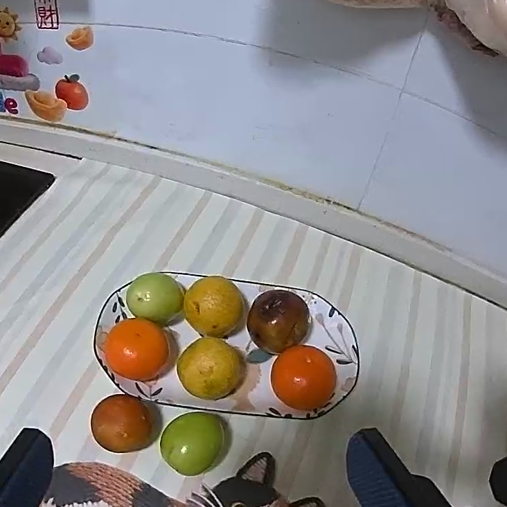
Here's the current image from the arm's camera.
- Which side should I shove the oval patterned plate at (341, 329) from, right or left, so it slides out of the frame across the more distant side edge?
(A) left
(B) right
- B
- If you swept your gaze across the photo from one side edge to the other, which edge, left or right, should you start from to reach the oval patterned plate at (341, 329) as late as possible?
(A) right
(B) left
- B
